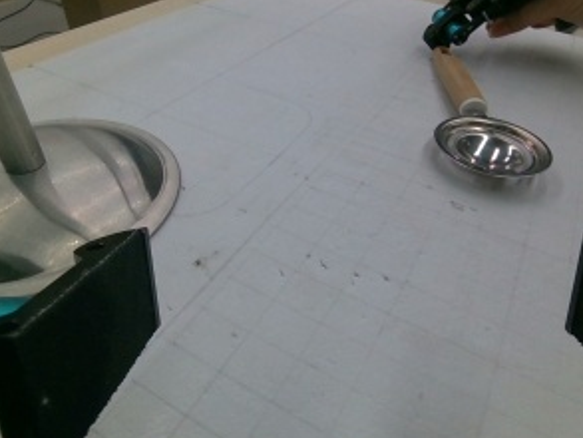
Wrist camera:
Operator: Would you say the spot at [540, 128] is behind the spot at [197, 162], depth-wise, from the camera's view? Answer yes or no.
Robot: Yes.
Operator: How far is the spot at [76, 52] away from the spot at [361, 14]?
Robot: 0.299 m.
Operator: Does the spot at [361, 14] appear closer to the camera than the spot at [400, 379] in this picture? Answer yes or no.
Robot: No.
Operator: quick check: the spot at [76, 52] or the spot at [241, 427] closer to cam?
Robot: The spot at [241, 427].
